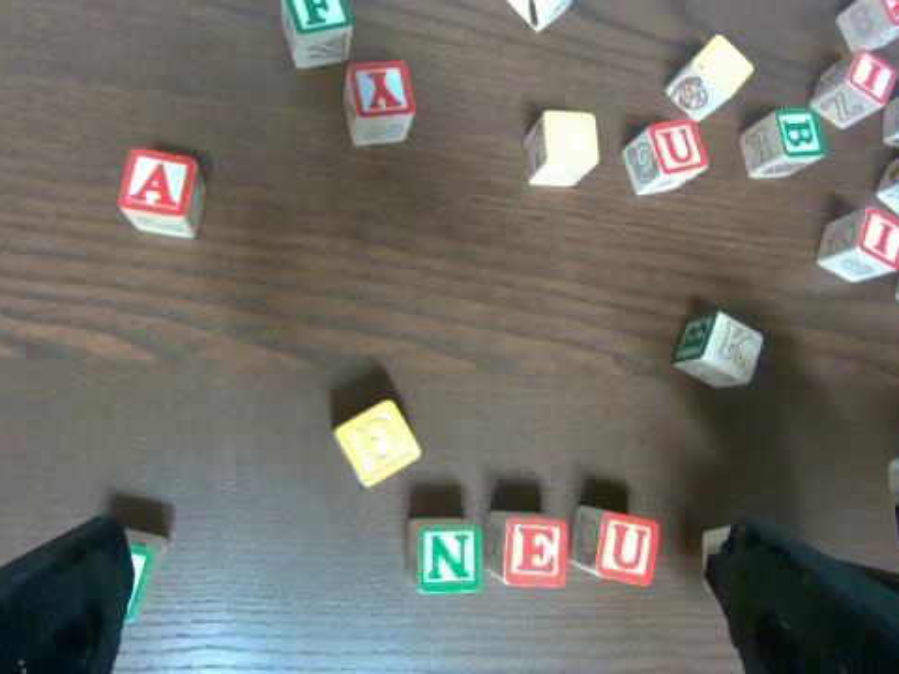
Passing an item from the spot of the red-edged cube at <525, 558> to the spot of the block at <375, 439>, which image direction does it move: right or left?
Left.
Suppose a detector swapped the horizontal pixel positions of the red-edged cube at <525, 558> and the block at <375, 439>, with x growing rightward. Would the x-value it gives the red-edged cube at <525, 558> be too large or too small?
Too small.
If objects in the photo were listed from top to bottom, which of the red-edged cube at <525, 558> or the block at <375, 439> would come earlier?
The block.
